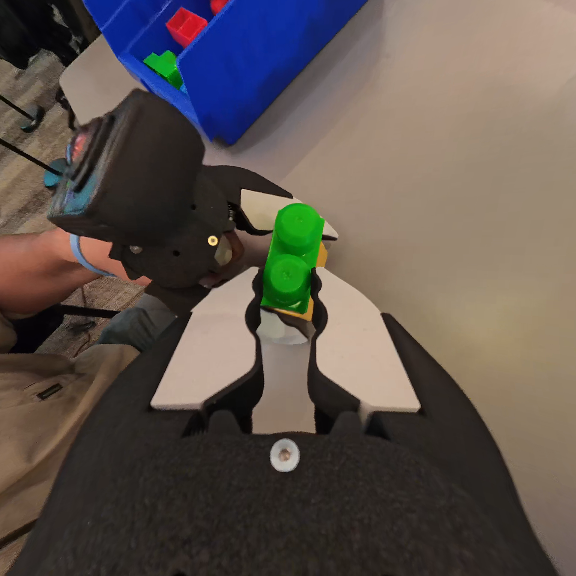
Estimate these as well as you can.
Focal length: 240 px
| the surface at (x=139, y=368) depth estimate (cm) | 7.1 |
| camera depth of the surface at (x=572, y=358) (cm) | 16.6 |
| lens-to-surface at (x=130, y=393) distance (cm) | 6.5 |
